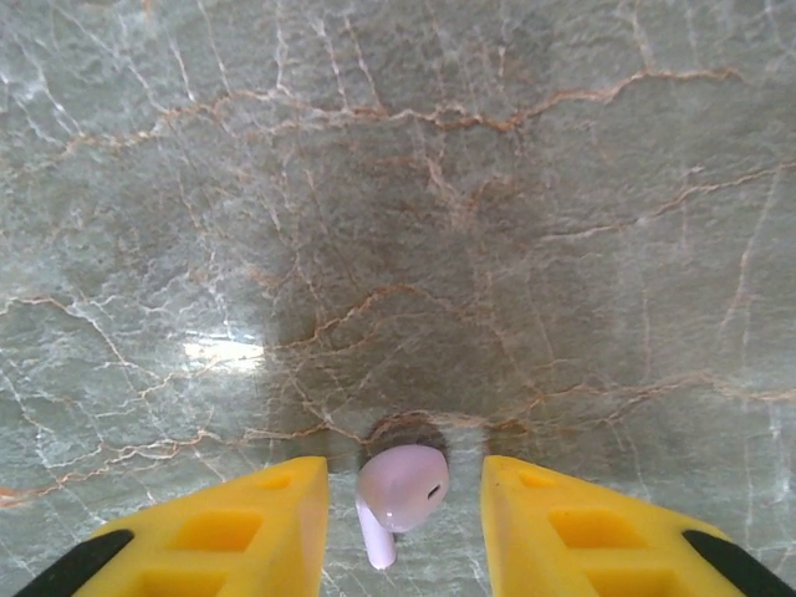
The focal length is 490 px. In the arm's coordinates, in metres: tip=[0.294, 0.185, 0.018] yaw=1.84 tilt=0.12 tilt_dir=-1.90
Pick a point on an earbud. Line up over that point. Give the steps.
Earbud: pixel (402, 484)
Where the gripper would land: (404, 477)
Offset right in the image ≈ 0.000 m
Offset up in the image ≈ 0.002 m
Image right, in the arm's axes = (cos(yaw), sin(yaw)) = (cos(1.84), sin(1.84)) = (-0.266, 0.964)
Image up, in the arm's axes = (-sin(yaw), cos(yaw)) = (-0.964, -0.266)
Move = offset right · image right + offset up · image up = 0.000 · (-0.266, 0.964) + 0.002 · (-0.964, -0.266) = (-0.002, -0.001) m
New position = tip + move = (0.294, 0.185) + (-0.002, -0.001) = (0.292, 0.184) m
Length of the move = √((-0.002)² + (-0.001)²) = 0.002 m
Lined up already (within 0.02 m)? 0.002 < 0.02, so yes
